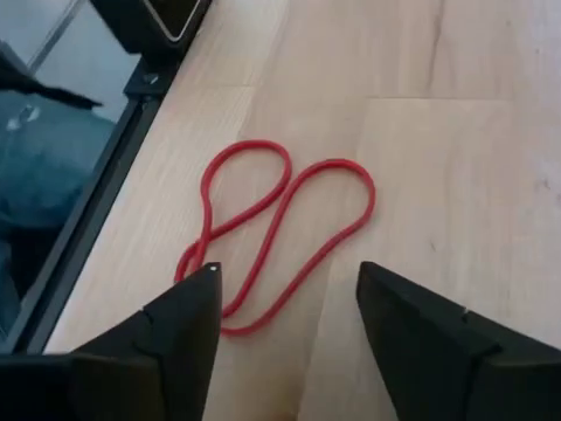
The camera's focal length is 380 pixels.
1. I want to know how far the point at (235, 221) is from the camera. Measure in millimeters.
It's about 130 millimeters away.
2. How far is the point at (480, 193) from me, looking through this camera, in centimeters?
11.7 centimeters, roughly.
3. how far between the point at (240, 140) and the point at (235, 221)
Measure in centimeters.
Estimated: 3.6 centimeters.
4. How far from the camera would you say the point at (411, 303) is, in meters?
0.080 meters or so.
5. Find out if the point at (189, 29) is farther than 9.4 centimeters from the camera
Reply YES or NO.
YES.
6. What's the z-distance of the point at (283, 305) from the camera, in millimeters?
114 millimeters from the camera.
